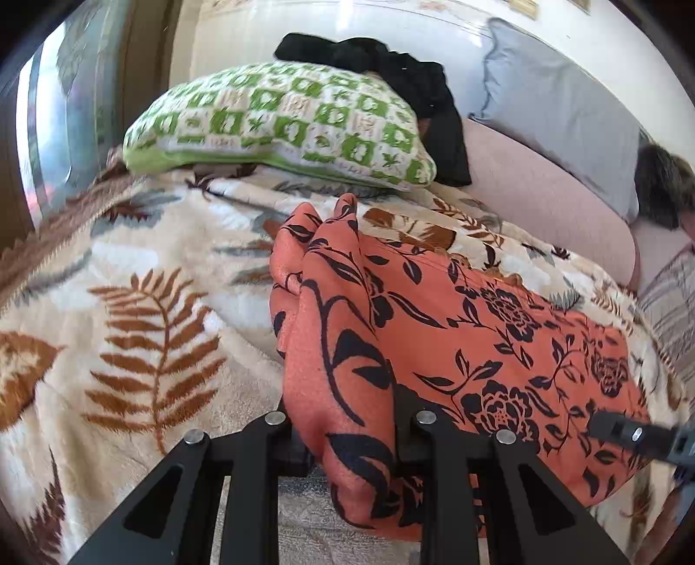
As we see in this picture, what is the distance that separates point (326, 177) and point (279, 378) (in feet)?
1.034

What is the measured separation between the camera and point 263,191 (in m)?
0.295

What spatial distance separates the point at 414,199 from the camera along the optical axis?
0.437 m

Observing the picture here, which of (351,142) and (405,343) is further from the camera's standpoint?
(351,142)

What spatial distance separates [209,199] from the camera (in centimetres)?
28.9

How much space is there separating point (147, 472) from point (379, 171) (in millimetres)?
395

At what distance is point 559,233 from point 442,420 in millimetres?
591

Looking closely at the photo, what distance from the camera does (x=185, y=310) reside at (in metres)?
0.175

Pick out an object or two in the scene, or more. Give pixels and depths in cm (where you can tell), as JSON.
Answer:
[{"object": "leaf-patterned blanket", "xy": [152, 283], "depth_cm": 18.6}, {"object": "green-and-white checked pillow", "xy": [282, 126], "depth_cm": 29.0}, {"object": "grey pillow", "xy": [556, 109]}]

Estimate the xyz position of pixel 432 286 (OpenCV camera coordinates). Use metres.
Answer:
(0.078, -0.011, 0.233)

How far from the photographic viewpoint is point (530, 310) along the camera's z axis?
25.0 centimetres

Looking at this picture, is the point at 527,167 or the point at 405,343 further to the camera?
the point at 527,167

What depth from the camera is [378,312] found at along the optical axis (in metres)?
0.190

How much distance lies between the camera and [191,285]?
0.637ft

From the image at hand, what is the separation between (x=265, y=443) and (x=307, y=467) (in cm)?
1.4

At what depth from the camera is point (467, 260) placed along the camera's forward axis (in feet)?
0.978

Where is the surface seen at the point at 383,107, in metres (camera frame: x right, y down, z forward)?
(0.053, -0.270, 0.304)

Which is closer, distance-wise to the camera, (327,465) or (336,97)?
(327,465)
